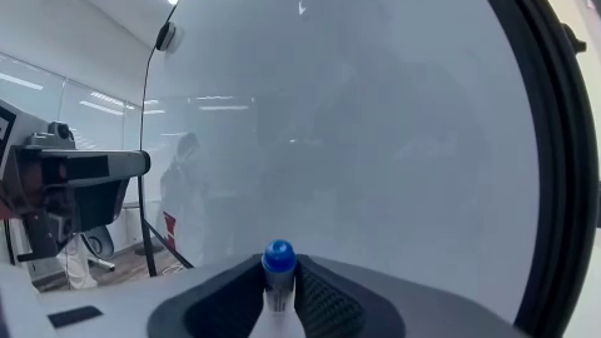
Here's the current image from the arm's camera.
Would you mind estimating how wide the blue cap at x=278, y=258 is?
Roughly 17 millimeters
